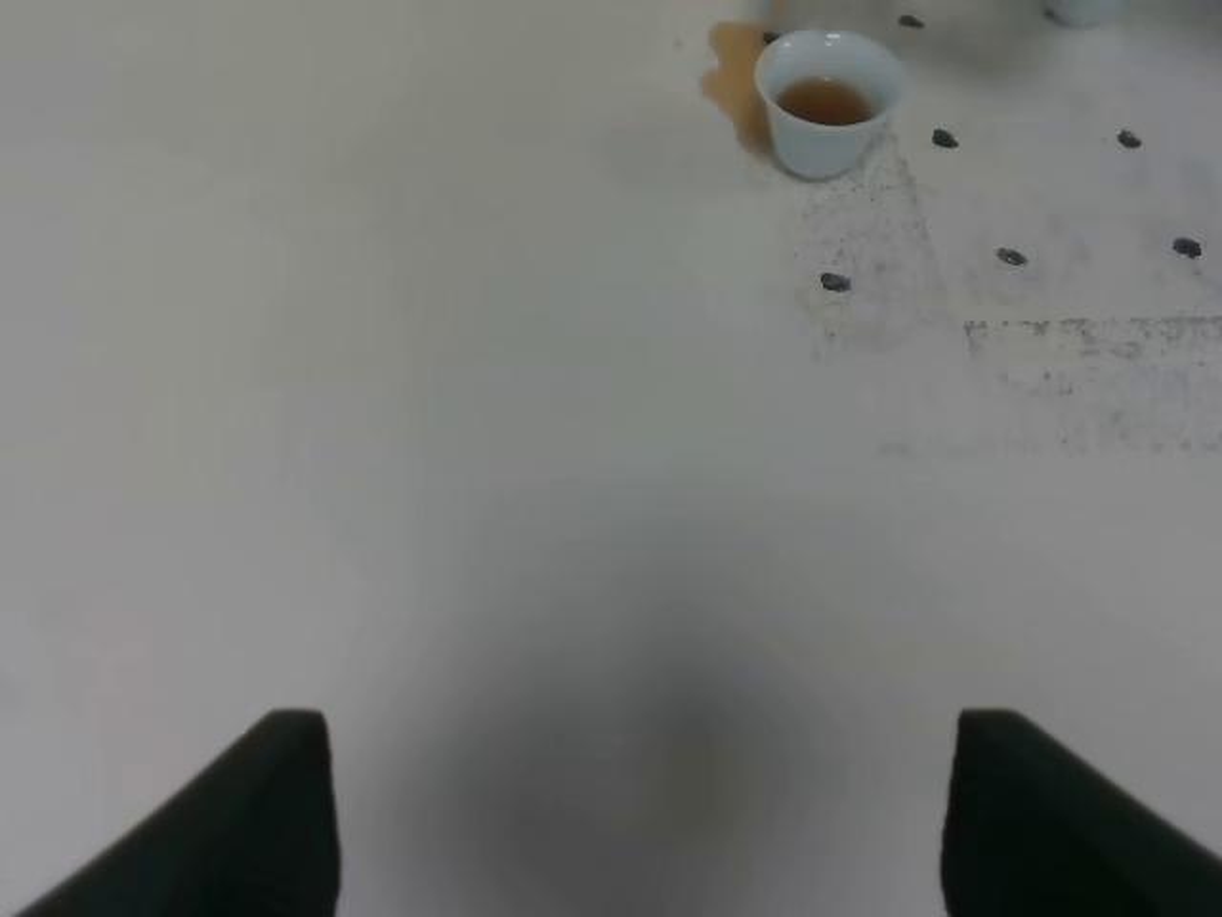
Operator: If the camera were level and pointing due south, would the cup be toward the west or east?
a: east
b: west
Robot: b
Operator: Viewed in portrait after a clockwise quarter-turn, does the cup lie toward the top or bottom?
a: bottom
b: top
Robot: a
